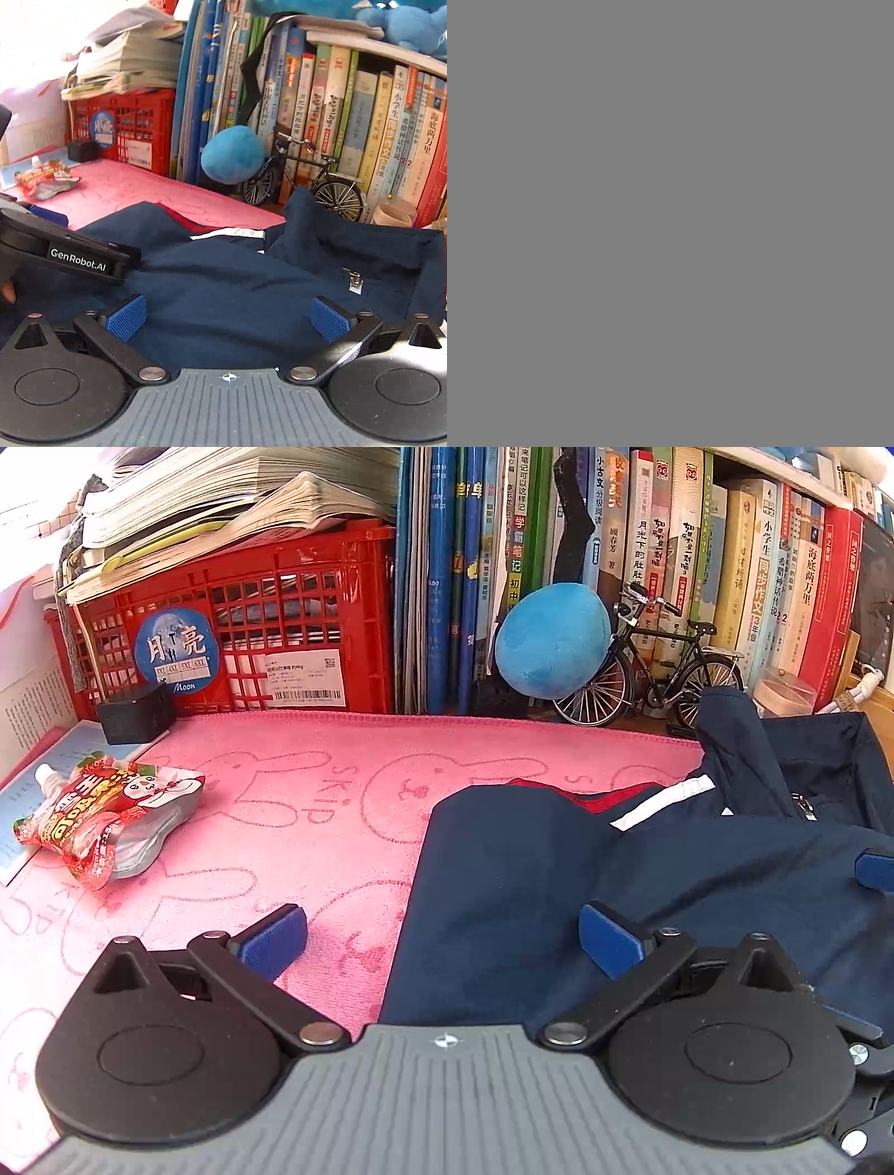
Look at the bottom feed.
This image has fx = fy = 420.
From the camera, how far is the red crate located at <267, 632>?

Somewhere near 25.2cm.

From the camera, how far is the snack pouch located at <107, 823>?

Somewhere near 16.1cm.

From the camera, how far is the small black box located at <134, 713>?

Somewhere near 25.6cm.

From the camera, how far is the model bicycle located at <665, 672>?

Somewhere near 26.8cm.

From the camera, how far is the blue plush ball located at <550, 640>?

Somewhere near 21.6cm.

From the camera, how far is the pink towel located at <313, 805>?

Somewhere near 20.6cm.

